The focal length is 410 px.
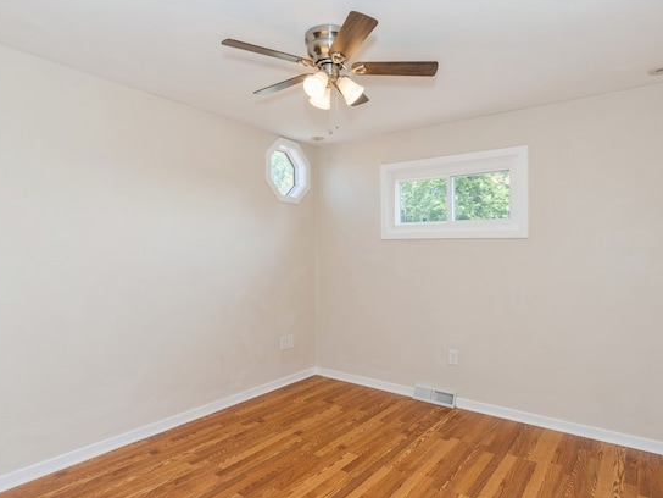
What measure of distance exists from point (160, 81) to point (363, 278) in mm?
2435

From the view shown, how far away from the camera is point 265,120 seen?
3603 mm

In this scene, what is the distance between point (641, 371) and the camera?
269 centimetres

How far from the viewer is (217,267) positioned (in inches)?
139

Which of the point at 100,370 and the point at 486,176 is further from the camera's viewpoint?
the point at 486,176

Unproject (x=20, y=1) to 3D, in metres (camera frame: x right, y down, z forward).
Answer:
(-1.43, -1.14, 1.98)

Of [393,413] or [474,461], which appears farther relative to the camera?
[393,413]

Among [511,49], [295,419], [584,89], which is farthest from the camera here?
[295,419]

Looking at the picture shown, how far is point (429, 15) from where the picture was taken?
1.96 metres

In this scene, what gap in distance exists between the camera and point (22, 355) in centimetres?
246

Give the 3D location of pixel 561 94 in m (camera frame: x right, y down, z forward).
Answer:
(1.65, -1.10, 2.87)

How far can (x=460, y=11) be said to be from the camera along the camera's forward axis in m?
1.92

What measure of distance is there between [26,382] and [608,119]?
4.10 m

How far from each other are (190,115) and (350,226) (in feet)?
5.91

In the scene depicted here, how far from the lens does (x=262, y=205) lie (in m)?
3.93

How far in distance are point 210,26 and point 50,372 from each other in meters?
2.21

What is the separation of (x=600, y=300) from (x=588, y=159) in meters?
1.02

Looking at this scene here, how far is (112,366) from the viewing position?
2.85 metres

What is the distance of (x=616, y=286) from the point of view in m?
2.79

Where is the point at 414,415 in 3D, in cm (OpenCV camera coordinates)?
(69, 136, 332)

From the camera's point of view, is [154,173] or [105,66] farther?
[154,173]

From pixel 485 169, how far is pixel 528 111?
1.75 feet

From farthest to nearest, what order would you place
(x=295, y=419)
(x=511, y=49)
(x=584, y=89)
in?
(x=295, y=419)
(x=584, y=89)
(x=511, y=49)
